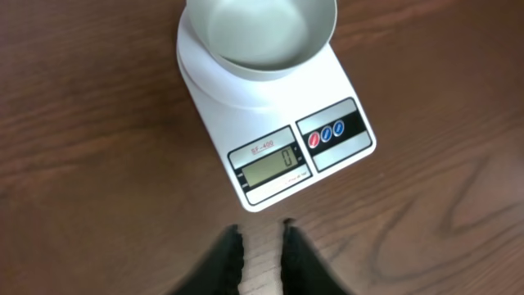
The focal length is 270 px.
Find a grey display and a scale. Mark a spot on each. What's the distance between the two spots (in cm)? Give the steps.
Grey display: pixel (270, 164), depth ≈ 25.3 cm
Scale: pixel (270, 123), depth ≈ 25.5 cm
Offset in the image plane ≈ 3.9 cm
Depth offset = 25.5 − 25.3 = 0.2 cm
Straight-line distance = √(offset in the image plane² + depth offset²) = √(3.9² + 0.2²) = 3.9 cm
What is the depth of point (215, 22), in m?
0.243
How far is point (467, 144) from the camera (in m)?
0.304
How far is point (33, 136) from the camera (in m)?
0.249
